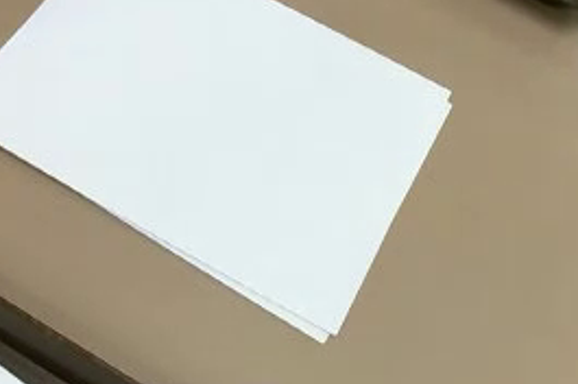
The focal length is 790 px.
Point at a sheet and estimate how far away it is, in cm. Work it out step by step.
Position in the image: (236, 129)
Opposite edges: (27, 23), (392, 219)
Span in pixels = sqrt((392 - 27)^2 + (219 - 23)^2) = 414 px
Real span ≈ 29.4 cm
Distance from the camera = focal length * real span / span in pixels = 790 * 29.4 / 414 = 56.1 cm
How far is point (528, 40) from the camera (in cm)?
60.1
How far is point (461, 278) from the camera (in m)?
0.509
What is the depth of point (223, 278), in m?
0.492
